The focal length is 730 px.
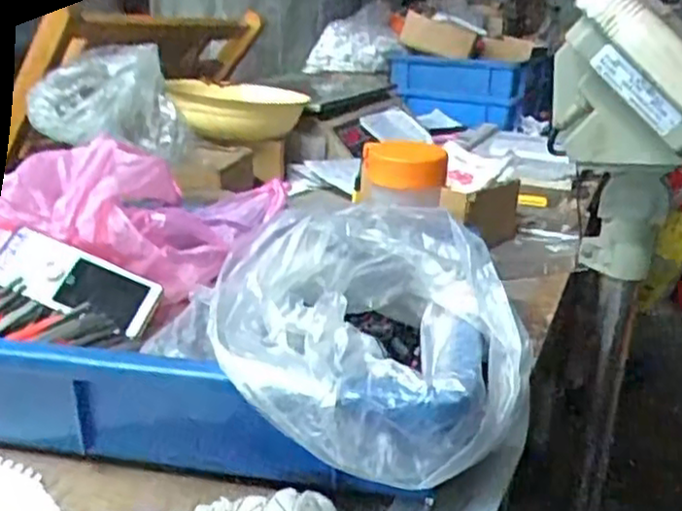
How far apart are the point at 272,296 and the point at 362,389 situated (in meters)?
0.092

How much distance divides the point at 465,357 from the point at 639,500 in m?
1.148

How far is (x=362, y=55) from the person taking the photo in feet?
4.741

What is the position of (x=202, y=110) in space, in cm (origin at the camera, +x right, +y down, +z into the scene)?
(-16.8, -17.6, 88.1)

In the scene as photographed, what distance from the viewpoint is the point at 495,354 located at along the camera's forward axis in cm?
39.9

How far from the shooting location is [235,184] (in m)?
0.922

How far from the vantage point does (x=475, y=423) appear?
1.200ft

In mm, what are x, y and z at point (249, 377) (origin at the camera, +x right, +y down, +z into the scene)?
(-46, 62, 366)

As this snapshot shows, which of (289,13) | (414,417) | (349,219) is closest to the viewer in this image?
(414,417)

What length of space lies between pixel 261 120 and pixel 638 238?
0.477 meters

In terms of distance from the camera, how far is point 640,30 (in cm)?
51.3

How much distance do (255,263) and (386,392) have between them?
12.3 cm

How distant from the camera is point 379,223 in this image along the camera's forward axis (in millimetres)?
484

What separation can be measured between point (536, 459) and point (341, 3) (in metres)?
0.947

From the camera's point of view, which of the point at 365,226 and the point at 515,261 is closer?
the point at 365,226

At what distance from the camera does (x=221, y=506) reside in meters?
0.366

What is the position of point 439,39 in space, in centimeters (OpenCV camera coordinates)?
(19.5, -42.7, 143.4)

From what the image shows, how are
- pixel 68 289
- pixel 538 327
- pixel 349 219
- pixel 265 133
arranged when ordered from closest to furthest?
pixel 349 219, pixel 68 289, pixel 538 327, pixel 265 133

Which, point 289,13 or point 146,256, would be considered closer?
point 146,256

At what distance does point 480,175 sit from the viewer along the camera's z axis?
2.593 feet

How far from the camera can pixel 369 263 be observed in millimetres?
466

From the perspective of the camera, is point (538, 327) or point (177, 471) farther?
point (538, 327)

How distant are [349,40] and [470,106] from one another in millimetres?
276
